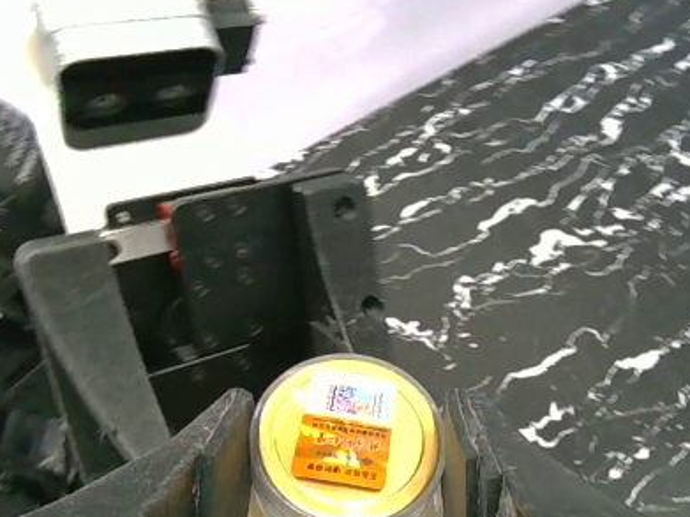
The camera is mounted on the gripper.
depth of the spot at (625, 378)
About 0.457 m from the camera.
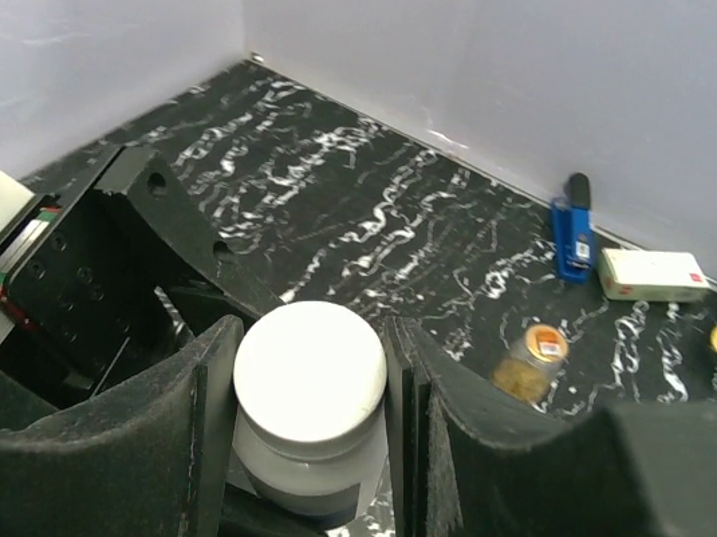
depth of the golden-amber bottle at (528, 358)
About 0.474 m from the camera.
